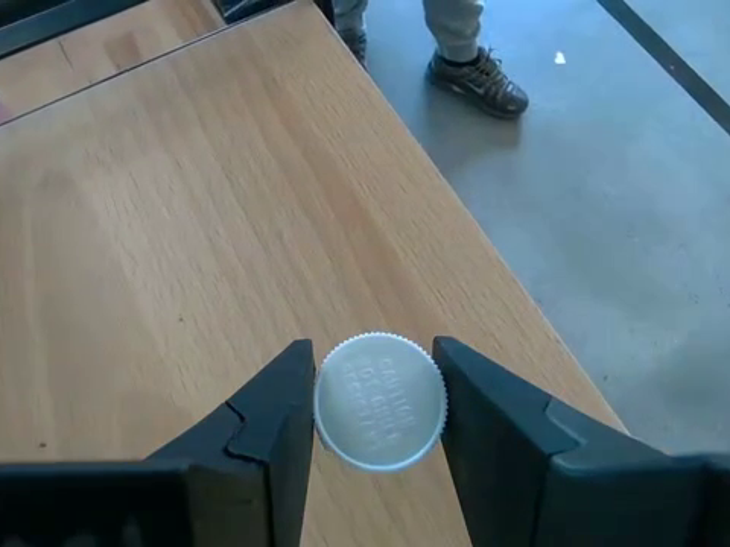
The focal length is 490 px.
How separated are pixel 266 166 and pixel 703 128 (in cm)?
164.1

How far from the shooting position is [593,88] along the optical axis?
1457 mm

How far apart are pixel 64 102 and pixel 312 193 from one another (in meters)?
0.10

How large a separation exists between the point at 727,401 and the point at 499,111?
2.960 feet

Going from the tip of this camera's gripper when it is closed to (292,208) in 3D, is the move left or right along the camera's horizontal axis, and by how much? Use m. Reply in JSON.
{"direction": "left", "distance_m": 0.029}

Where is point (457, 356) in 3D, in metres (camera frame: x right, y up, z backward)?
(0.017, -0.016, -0.095)

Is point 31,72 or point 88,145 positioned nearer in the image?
point 88,145

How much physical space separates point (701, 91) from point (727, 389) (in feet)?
2.81

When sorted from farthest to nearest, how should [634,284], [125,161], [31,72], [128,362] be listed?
[634,284], [31,72], [125,161], [128,362]

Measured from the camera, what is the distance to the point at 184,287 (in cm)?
15.8

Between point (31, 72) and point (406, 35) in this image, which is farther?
point (406, 35)

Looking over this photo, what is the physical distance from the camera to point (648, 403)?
46.20 inches

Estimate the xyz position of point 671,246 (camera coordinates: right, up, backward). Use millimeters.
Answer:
(784, 68, -1309)

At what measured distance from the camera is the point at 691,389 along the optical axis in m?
1.19

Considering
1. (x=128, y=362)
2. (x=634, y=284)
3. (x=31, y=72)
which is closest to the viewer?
(x=128, y=362)

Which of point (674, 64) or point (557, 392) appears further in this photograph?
point (674, 64)

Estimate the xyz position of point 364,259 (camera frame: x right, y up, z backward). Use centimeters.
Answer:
(0.0, 0.5, -16.7)

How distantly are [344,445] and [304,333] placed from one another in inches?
2.72

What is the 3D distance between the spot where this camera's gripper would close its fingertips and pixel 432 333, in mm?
55

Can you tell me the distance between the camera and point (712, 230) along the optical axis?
52.51 inches

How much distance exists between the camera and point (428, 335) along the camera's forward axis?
16.1 cm

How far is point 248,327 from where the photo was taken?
0.16 meters

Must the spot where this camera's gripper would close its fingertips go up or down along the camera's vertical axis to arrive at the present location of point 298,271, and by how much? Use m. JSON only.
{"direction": "up", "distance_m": 0.019}

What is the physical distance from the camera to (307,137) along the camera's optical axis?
0.18 meters

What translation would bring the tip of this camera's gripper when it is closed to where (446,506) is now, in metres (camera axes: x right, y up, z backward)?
(0.020, -0.050, -0.036)

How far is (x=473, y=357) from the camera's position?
95 mm

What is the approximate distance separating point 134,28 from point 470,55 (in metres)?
1.11
